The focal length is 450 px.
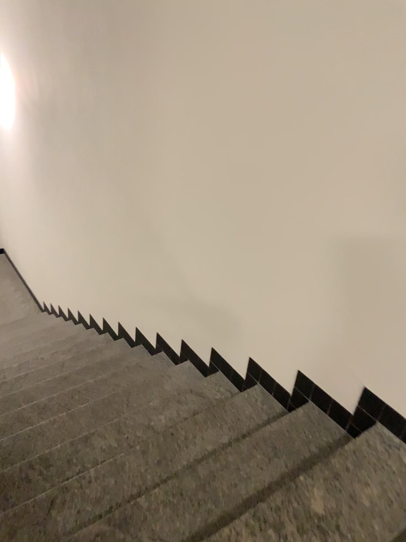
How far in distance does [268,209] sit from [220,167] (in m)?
0.37

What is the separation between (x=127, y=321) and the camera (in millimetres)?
3553

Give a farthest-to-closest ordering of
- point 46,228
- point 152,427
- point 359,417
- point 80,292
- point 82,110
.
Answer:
point 46,228, point 80,292, point 82,110, point 152,427, point 359,417

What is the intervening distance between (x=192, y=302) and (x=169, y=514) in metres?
1.34

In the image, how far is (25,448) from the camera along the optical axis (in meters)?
2.17

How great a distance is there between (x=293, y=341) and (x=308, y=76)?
110 centimetres

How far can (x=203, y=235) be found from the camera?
7.99ft

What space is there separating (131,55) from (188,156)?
0.76 meters

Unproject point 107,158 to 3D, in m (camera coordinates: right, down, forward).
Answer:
(-0.67, -0.75, 3.16)

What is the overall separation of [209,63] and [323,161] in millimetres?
788

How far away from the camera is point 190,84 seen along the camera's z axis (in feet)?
7.28

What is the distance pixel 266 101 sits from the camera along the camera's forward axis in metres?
1.83

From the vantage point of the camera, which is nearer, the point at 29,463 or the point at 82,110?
the point at 29,463

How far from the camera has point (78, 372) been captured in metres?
3.05

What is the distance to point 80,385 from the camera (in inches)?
111

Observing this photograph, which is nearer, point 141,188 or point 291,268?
point 291,268

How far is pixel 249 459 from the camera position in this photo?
171 centimetres

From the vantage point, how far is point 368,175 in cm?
153

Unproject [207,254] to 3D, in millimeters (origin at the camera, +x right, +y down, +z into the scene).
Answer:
(27, -60, 2445)

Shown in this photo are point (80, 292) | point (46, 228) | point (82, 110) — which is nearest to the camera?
point (82, 110)

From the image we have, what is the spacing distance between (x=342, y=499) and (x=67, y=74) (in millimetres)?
3285

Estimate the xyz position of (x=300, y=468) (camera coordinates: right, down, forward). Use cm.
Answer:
(34, 71, 157)

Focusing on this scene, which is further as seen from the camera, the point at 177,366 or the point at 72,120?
the point at 72,120
